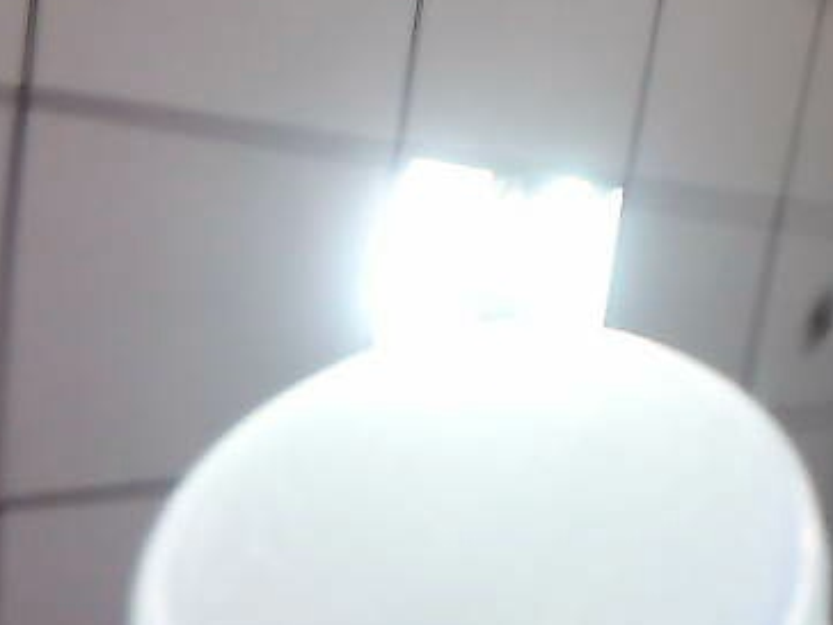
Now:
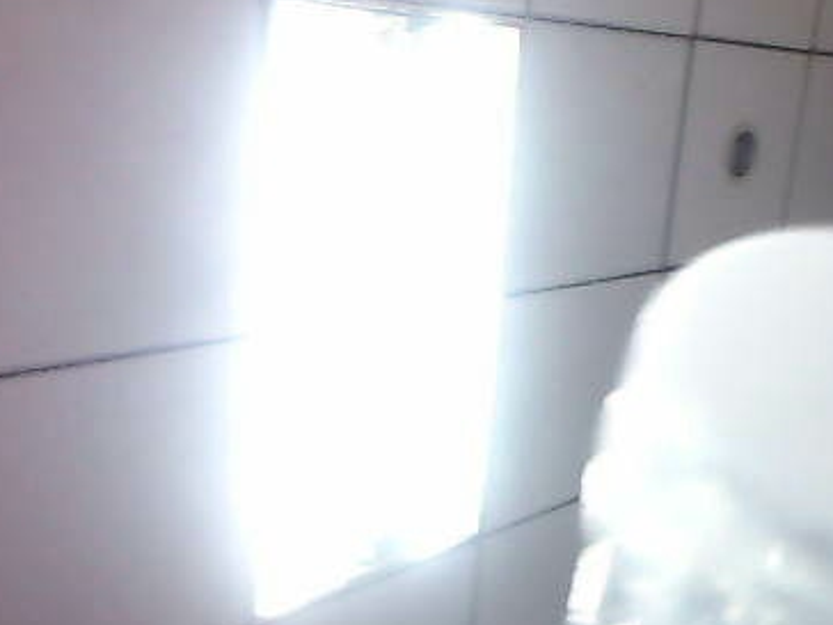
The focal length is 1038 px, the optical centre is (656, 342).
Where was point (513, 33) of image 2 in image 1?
[615, 193]
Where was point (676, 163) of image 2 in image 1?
[756, 322]
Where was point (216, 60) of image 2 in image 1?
[346, 213]
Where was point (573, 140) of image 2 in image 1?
[659, 296]
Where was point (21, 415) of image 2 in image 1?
[130, 525]
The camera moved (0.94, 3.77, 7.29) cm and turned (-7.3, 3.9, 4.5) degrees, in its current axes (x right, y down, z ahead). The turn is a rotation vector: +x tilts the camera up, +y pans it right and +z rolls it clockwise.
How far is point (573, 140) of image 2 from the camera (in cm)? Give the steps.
Match in image 1: (659, 296)
Lens distortion: small
With the camera's turn undone = (659, 296) rotated by (7.3, -3.9, -4.5) degrees = (579, 165)
Disparity in y = 165 - 140 = 25 px
Pixels from centre = 165 - 342 = -177 px
Depth = (focal length * move down - pixels from centre * move ahead) / disparity = (1038 * 3.77 - (-177) * 7.29) / 25 = (3913.26 - (-1290.33)) / 25 = 5203.59 / 25 = 208.1 cm
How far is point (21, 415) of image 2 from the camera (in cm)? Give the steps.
Match in image 1: (130, 525)
Lens distortion: small
With the camera's turn undone = (130, 525) rotated by (7.3, -3.9, -4.5) degrees = (59, 439)
Disparity in x = 59 - 21 = 38 px
Pixels from centre = 59 - 656 = -597 px
Depth = (focal length * move right - pixels from centre * move ahead) / disparity = (1038 * 0.94 - (-597) * 7.29) / 38 = (975.72 - (-4352.13)) / 38 = 5327.85 / 38 = 140.2 cm
